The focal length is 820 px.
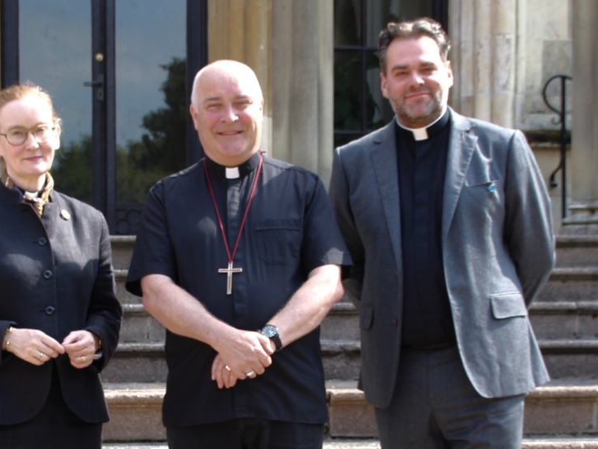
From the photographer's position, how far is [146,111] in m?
6.67

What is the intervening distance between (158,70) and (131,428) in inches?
140

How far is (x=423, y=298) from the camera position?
98.5 inches

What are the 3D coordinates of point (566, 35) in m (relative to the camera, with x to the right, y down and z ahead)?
(2.24, -1.59, 7.09)

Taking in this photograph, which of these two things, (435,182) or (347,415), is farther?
(347,415)

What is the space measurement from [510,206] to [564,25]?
507cm

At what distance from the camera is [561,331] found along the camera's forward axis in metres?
4.94

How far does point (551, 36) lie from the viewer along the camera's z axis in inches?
278

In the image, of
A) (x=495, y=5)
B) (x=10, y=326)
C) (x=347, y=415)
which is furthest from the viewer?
(x=495, y=5)

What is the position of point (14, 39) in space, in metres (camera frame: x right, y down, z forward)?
(-2.25, -1.46, 6.39)

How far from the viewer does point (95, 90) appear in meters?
6.52

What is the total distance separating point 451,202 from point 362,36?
15.6ft

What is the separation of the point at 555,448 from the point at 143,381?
2.08 metres

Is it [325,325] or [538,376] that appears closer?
[538,376]

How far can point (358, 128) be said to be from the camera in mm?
7071

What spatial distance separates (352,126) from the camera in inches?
279

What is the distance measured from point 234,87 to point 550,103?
5258mm

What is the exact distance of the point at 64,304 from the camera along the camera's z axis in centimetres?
239

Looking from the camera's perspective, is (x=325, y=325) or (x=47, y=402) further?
(x=325, y=325)

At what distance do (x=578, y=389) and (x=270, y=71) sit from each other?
11.3 ft

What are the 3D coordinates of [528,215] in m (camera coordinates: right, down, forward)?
(0.69, -0.03, 2.52)

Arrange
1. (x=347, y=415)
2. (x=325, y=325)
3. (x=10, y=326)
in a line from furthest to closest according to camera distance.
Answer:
(x=325, y=325)
(x=347, y=415)
(x=10, y=326)

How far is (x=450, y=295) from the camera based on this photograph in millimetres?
2434
